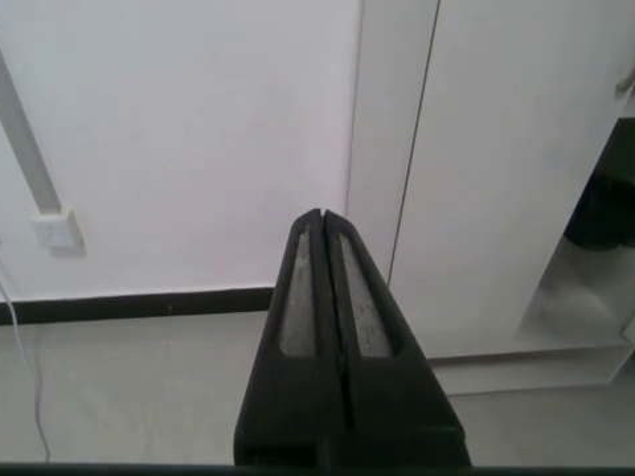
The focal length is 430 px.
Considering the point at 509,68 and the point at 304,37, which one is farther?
the point at 304,37

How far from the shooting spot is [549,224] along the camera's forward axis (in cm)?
56.5

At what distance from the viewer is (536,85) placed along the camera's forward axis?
0.44 m

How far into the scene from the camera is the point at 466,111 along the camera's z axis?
17.53 inches

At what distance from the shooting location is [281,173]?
2.393 ft

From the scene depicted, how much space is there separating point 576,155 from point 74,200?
0.73m

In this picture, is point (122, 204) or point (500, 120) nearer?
point (500, 120)

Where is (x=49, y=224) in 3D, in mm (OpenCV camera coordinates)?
(-451, -24, 689)

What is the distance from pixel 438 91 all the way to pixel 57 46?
510 millimetres

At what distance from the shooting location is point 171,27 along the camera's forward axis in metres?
0.58

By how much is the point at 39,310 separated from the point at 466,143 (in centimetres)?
82.2

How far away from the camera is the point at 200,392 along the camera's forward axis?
2.495 feet

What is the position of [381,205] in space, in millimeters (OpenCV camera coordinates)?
(73, -38, 512)

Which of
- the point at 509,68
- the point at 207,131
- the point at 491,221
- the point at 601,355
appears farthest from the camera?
the point at 601,355

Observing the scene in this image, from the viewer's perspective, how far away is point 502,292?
0.64 m

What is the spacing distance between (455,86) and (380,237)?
192 millimetres

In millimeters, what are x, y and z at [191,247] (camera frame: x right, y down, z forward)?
(-237, 18, 789)

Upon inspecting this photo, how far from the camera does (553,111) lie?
18.32 inches

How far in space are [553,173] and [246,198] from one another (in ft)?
1.51

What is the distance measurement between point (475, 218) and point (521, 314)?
229mm

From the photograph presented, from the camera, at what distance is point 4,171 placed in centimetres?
64.8

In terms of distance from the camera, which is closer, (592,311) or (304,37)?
(304,37)

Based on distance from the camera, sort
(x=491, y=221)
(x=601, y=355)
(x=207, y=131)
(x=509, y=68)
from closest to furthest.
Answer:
(x=509, y=68) < (x=491, y=221) < (x=207, y=131) < (x=601, y=355)
